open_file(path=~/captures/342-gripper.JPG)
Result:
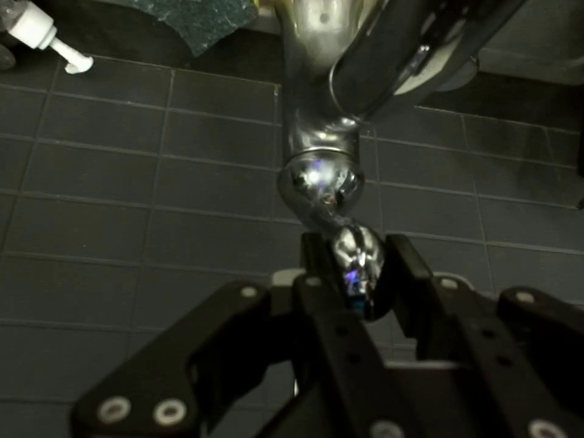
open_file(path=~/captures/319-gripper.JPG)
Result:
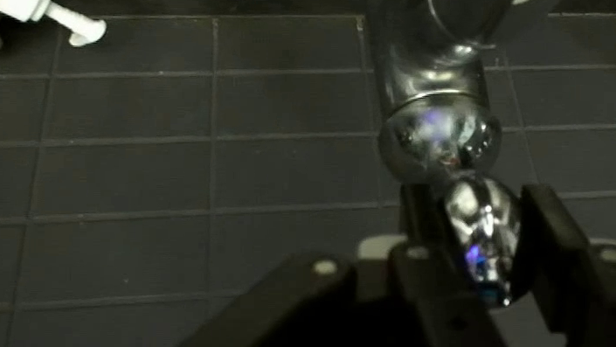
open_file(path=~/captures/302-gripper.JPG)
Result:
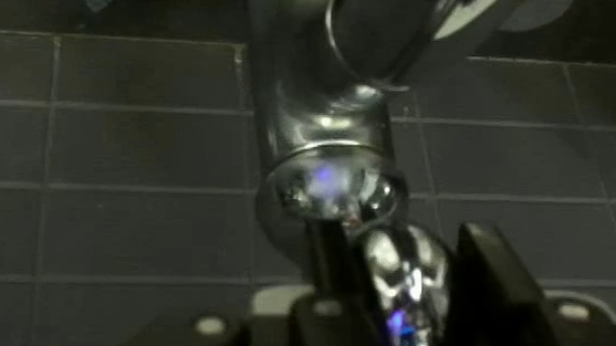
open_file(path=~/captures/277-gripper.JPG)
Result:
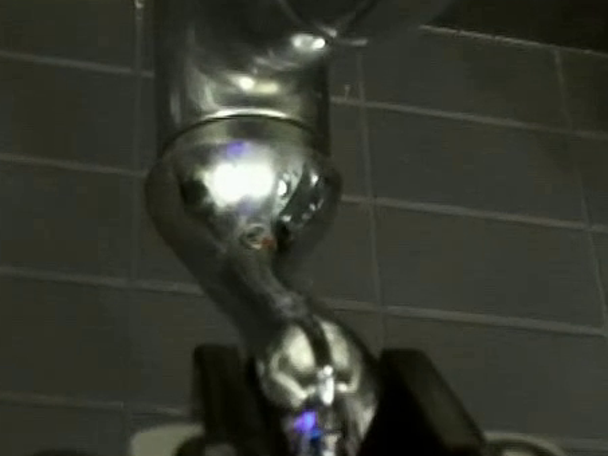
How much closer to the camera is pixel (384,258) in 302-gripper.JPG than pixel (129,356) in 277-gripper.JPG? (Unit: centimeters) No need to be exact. 20 cm
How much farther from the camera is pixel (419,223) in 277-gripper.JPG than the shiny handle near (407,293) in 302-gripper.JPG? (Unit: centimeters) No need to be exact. 28 cm
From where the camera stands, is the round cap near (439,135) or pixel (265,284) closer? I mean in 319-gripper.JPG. pixel (265,284)
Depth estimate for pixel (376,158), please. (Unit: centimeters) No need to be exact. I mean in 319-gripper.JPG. 41 cm
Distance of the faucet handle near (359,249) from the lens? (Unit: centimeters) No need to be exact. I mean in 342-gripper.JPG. 16 cm
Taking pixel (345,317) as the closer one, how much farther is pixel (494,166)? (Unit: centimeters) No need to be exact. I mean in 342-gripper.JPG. 36 cm
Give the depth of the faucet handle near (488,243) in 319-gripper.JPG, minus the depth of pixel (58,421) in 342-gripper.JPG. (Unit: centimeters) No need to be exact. -14 cm
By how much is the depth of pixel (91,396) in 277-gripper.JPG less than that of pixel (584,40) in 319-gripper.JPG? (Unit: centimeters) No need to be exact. 11 cm
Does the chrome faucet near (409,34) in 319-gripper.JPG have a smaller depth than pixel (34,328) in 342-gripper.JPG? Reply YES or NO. YES
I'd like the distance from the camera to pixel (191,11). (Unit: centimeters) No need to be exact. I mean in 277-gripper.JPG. 25 cm
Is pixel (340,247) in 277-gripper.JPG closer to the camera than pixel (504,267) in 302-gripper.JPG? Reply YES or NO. NO
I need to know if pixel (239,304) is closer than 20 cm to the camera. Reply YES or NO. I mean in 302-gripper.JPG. NO
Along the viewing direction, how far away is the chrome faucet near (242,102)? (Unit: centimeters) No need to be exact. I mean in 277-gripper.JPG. 25 cm
